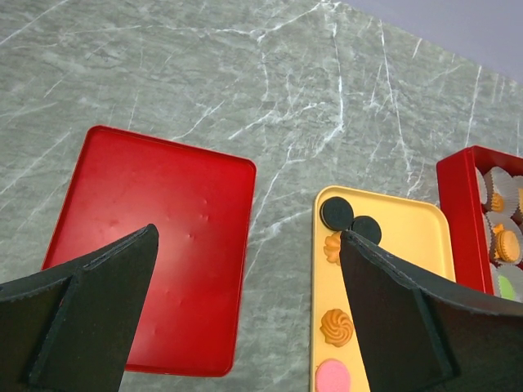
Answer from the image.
(1) In a vertically flipped version of this photo, is the yellow tray at <414, 226> on the left or right?
Solution: right
(2) If the lid at <135, 180> is the target, which direction of camera turn would correct the aim, left or right?
Solution: left
(3) Compared with the spot now at the image centre, does the yellow tray at <414, 226> slip out of the picture earlier or later when the camera turns left?
Solution: earlier
